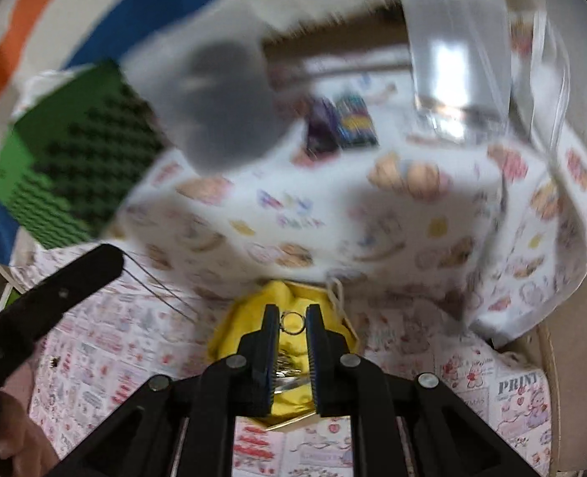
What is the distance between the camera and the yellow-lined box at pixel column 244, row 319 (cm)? About 21.1 cm from the camera.
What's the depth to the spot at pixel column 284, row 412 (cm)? Looks like 14.5 cm.
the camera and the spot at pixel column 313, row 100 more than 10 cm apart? Yes.
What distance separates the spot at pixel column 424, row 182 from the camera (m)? 0.123 m from the camera.
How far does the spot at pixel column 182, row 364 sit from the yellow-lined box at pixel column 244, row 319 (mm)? The distance is about 95 mm.
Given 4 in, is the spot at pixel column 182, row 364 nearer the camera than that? No.
